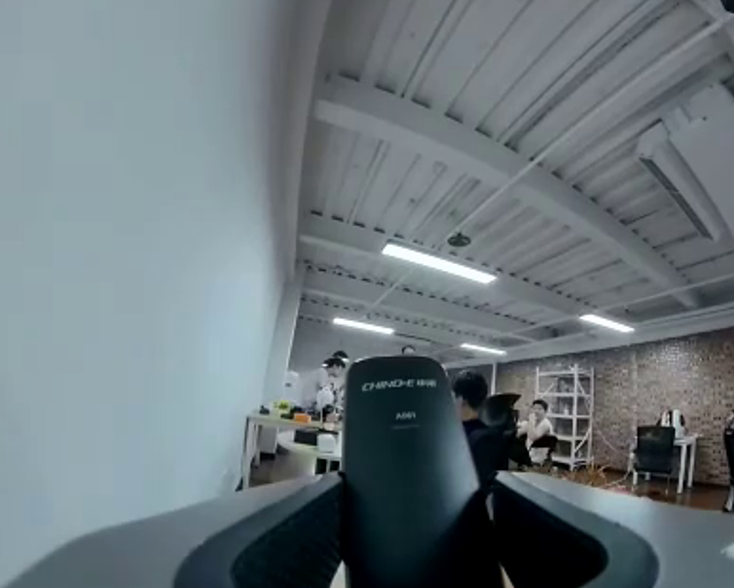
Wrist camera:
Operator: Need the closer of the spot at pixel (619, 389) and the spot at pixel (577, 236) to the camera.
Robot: spot at pixel (577, 236)
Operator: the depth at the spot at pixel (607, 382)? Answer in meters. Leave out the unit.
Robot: 4.08
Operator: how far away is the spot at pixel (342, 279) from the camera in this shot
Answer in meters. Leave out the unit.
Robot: 5.08
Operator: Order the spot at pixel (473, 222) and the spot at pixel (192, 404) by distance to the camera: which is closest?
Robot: spot at pixel (192, 404)
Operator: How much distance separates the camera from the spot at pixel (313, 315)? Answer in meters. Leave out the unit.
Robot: 5.37
